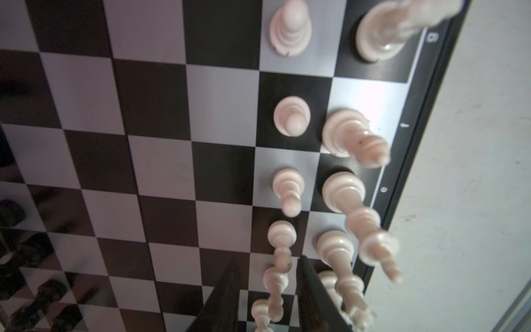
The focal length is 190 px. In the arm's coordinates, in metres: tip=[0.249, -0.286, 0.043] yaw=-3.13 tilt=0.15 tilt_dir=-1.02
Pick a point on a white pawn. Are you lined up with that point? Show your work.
White pawn: pixel (276, 280)
Spot straight below the gripper: (267, 244)
Gap right in the picture ≈ 0.006 m
Gap up in the picture ≈ -0.022 m
Picture right, in the arm's axes = (cos(yaw), sin(yaw)) = (cos(-3.13), sin(-3.13)) = (-1.000, -0.012)
Picture up, in the arm's axes = (-sin(yaw), cos(yaw)) = (0.012, -1.000)
Move = gap right × picture right + gap up × picture up = 0.006 × (-1.000, -0.012) + (-0.022) × (0.012, -1.000) = (-0.006, 0.022) m
Target = tip + move = (0.249, -0.286) + (-0.006, 0.022) = (0.243, -0.264) m
Distance to move = √((-0.006)² + 0.022²) = 0.023 m
Lined up (within 0.02 m)? 0.023 ≥ 0.02, so no
